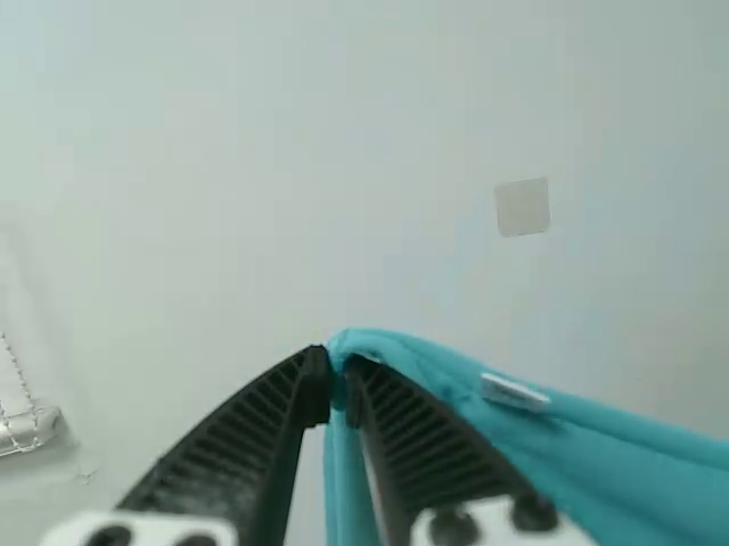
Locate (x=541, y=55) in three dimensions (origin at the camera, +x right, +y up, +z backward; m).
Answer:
(0.168, 0.193, -0.469)

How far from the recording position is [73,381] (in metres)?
0.530

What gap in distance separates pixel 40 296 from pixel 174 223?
15.1 cm

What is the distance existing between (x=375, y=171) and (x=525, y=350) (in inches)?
9.65

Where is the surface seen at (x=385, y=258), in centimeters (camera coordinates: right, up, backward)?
(3.1, 1.1, -52.0)

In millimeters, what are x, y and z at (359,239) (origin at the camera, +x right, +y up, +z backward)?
(5, 30, -515)

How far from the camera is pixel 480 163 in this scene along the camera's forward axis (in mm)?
498

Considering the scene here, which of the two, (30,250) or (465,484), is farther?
(30,250)

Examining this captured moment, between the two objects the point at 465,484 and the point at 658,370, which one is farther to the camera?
the point at 658,370

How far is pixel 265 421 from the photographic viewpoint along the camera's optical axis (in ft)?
0.335

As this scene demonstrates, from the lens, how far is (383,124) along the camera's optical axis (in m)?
0.486

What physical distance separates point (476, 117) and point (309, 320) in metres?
0.257

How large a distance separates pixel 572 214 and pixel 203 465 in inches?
19.58

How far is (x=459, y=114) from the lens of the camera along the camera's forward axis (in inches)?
19.09

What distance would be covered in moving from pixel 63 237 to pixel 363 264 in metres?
0.286

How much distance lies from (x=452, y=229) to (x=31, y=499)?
537mm

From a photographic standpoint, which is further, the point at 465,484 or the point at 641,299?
the point at 641,299

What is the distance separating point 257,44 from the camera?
18.19 inches

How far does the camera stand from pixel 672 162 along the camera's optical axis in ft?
1.628

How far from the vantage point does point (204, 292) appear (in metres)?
0.515

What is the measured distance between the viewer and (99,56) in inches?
17.80
